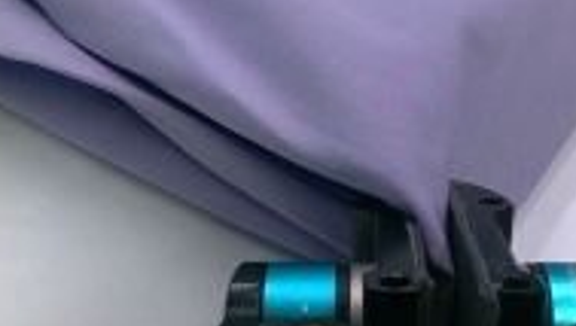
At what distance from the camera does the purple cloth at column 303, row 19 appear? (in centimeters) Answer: 10.8 cm
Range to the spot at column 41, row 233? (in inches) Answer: 4.6 in
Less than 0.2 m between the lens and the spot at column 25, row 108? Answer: Yep
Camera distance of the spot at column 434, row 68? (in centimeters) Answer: 11.0 cm
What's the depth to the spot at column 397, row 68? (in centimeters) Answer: 10.7 cm
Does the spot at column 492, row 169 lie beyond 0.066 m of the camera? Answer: Yep
